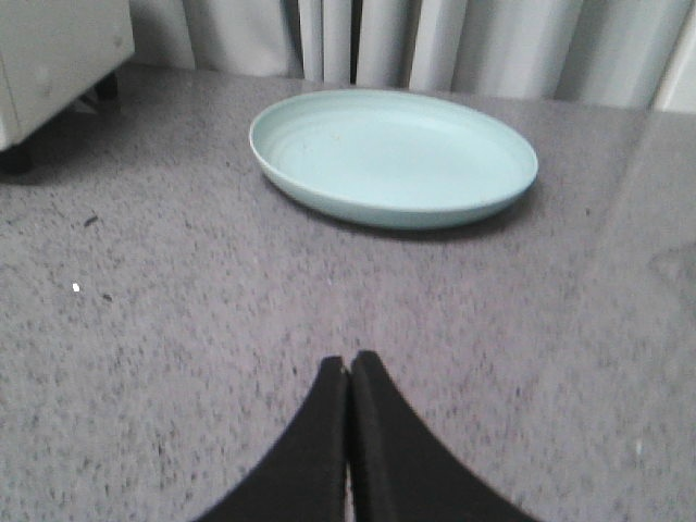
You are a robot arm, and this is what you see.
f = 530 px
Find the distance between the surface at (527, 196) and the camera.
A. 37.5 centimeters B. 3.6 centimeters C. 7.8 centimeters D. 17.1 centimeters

A

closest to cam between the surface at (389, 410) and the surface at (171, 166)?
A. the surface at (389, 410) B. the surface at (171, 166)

A

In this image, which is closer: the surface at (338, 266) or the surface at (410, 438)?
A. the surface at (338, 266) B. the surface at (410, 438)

B

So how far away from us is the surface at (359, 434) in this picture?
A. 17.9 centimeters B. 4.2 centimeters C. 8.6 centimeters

C

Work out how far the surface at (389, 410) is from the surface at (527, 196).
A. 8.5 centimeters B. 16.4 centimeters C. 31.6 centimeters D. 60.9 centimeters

C

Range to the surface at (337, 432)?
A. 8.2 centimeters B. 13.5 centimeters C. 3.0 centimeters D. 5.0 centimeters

A

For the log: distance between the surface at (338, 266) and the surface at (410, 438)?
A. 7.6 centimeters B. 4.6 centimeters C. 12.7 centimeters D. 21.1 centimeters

D

